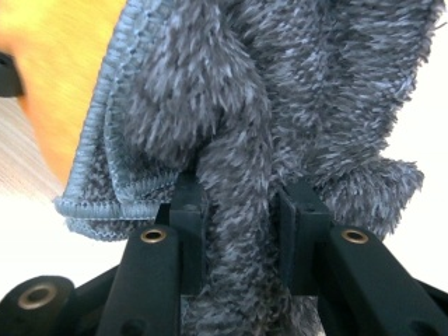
<question>If I'm looking through this camera, how far away is the grey fuzzy cloth at (279, 89), in millimetres? Say it as you would aloud.</question>
<answer>Eighty-four millimetres.</answer>
<question>Straight-line distance, the grey fuzzy cloth at (279, 89) to the surface at (336, 231), in millimetres? Say it as you would aloud.</question>
<answer>Forty millimetres.</answer>
<question>Need to know the nearer one: the surface at (206, 198) or the orange fabric at (62, 63).</question>
<answer>The surface at (206, 198).</answer>
<question>Compare the depth of the surface at (44, 192) and the surface at (273, 247). Which is farther?</question>
<answer>The surface at (44, 192).</answer>
<question>Tell me how far into the scene the surface at (329, 170) sits, measured from the camera. [millimetres] Say it as you would aloud.</question>
<answer>Ninety-three millimetres.</answer>
<question>Taking 50 millimetres as the threshold, is the surface at (83, 164) beyond it from the camera?</question>
<answer>Yes.</answer>
<question>Looking at this photo, what's the depth of the surface at (359, 241), in millimetres? Say it as you would aloud.</question>
<answer>Sixty-nine millimetres.</answer>
